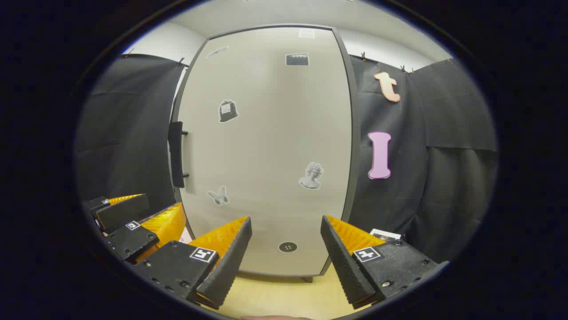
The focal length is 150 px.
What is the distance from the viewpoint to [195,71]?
0.715 feet

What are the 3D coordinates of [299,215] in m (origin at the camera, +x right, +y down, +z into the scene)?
(0.027, 0.108, 0.244)

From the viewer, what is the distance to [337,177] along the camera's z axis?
0.225 meters

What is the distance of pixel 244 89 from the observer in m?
0.221

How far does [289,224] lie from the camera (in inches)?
9.81

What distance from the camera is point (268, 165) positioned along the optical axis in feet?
0.773

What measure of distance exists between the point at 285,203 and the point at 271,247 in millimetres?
137

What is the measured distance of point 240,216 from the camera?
0.833ft

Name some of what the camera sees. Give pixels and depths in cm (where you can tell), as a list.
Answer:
- white card (385, 234)
- handle (176, 153): 21.3 cm

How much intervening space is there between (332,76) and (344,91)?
40 mm

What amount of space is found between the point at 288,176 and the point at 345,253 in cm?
17.2

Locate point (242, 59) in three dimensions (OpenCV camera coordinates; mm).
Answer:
(-89, -247, 211)

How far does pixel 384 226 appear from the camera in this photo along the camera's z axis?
2.372 ft

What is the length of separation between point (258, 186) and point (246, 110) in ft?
0.499

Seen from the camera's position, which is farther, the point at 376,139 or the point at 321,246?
the point at 376,139

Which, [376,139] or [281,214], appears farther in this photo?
[376,139]

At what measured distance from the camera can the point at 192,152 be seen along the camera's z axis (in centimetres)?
24.4

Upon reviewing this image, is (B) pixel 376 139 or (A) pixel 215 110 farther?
(B) pixel 376 139
